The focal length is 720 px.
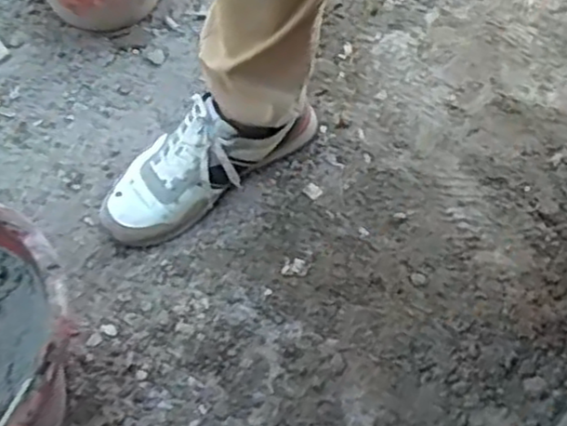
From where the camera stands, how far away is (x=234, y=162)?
82.6 cm

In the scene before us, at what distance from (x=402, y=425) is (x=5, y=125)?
0.61 meters

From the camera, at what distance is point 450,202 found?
856 mm

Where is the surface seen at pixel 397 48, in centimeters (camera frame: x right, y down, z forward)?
(15.9, -22.8, 97.7)

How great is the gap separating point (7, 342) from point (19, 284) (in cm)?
5.6

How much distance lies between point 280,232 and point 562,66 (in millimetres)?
454

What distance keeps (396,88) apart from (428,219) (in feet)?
0.65

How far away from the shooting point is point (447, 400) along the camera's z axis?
77.1 cm

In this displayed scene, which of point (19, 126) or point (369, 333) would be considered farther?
point (19, 126)

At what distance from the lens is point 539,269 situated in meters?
0.83

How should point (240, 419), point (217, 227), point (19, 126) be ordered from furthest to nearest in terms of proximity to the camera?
point (19, 126) → point (217, 227) → point (240, 419)

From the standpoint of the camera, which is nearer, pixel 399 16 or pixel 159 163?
pixel 159 163

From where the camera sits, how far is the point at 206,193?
0.84 meters

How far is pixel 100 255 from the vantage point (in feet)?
2.82

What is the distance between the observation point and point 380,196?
0.88m

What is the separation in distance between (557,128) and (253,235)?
1.358ft

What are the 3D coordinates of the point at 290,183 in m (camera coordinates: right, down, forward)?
(0.009, -0.037, 0.895)

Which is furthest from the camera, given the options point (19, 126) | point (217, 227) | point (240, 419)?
point (19, 126)

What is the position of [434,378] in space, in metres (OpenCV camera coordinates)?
(0.161, 0.172, 0.782)

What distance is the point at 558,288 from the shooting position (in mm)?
821

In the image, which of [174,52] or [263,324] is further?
[174,52]

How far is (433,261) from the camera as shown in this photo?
2.723 feet

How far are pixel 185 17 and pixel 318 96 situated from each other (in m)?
0.24
